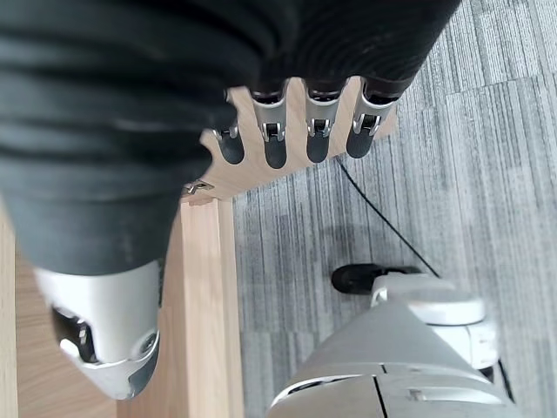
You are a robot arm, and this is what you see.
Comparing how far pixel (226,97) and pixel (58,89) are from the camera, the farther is pixel (226,97).
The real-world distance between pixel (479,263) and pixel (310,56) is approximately 623 mm.
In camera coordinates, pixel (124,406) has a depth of 706 mm.
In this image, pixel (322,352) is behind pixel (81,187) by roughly 142 mm.
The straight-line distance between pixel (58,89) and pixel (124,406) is 885 mm.
